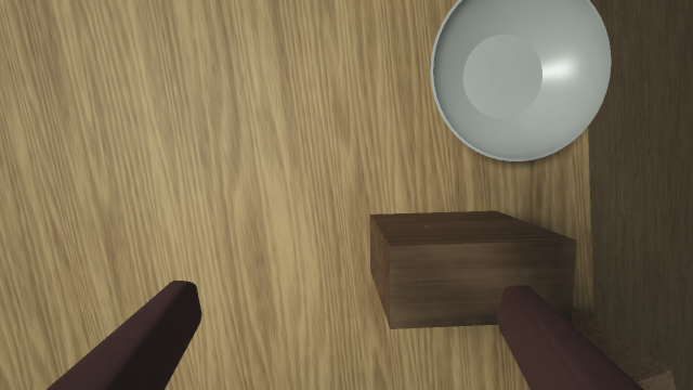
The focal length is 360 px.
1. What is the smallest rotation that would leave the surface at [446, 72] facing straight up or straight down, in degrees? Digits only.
36
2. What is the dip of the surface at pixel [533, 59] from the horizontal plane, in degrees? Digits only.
1
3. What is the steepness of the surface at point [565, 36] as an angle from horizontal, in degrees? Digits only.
37
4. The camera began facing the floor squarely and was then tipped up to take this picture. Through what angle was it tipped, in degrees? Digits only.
8
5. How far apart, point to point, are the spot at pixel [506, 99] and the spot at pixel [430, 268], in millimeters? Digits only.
205
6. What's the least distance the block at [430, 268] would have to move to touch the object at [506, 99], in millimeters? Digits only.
52
